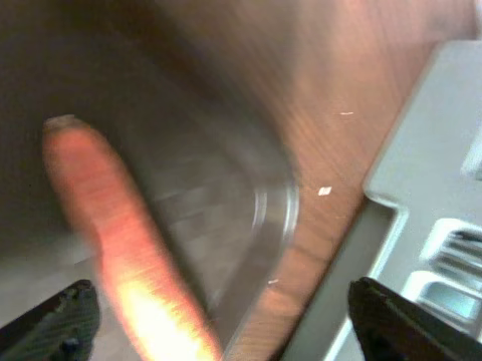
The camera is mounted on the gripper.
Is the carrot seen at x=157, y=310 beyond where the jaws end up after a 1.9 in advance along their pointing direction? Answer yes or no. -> No.
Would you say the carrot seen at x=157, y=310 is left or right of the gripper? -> Left.
